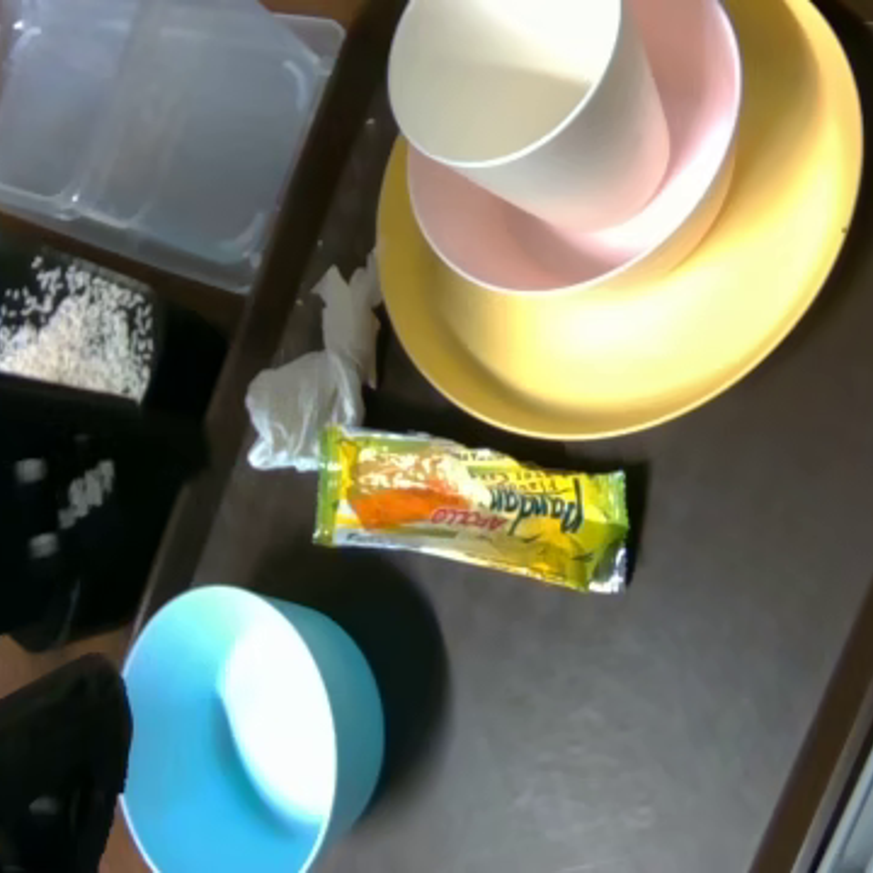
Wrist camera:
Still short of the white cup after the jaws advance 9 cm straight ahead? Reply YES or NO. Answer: YES
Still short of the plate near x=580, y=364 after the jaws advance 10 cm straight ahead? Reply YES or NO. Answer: YES
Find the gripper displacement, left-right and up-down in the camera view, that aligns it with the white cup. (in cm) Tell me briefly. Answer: Move 0.5 cm right and 7.1 cm up.
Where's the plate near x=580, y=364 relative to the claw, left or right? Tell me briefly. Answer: Easy: right.
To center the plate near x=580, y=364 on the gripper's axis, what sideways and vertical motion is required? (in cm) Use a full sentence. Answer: It's 2.9 cm right and 2.8 cm down in the gripper's frame.
